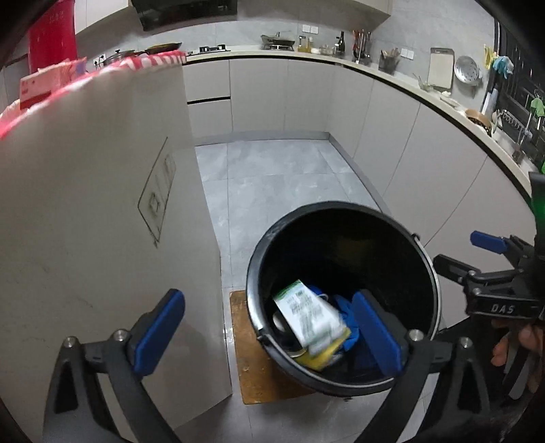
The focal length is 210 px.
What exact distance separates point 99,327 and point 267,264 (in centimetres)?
19.2

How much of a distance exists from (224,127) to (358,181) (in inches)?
44.76

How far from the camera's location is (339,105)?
1.373 m

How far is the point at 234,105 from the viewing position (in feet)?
4.596

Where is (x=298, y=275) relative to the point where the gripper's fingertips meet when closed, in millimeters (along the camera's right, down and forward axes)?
(58, 41, 226)

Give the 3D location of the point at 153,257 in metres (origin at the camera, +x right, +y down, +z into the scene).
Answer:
(-0.150, 0.033, 0.250)

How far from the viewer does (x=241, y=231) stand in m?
1.086

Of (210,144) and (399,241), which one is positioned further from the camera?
(210,144)

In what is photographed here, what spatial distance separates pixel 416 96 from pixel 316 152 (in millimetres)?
1009

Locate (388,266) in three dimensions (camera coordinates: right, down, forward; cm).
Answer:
(19.2, 5.4, 28.3)

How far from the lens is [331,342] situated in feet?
0.911

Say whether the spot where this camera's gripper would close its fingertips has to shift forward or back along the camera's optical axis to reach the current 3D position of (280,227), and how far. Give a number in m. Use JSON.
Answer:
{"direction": "forward", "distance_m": 0.119}

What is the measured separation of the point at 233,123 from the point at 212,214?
0.872 metres

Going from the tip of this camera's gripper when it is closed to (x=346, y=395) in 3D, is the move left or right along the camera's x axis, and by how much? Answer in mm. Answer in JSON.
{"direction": "right", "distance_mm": 71}

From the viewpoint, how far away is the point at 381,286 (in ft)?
0.994

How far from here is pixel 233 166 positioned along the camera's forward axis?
144.3cm

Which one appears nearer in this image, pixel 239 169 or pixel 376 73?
pixel 376 73

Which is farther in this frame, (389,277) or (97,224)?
(389,277)

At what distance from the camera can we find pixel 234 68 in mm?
1149

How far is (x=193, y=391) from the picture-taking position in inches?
10.68

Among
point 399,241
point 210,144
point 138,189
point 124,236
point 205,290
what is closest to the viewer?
point 124,236

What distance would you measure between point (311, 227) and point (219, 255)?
2.314 feet

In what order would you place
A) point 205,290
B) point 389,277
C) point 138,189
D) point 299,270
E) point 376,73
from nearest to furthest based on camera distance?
point 138,189 < point 389,277 < point 299,270 < point 205,290 < point 376,73

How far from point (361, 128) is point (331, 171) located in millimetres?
396

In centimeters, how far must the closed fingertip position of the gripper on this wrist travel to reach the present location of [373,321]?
7.1

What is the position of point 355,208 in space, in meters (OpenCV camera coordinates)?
(0.125, -0.033, 0.270)

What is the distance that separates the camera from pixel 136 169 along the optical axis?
0.211m
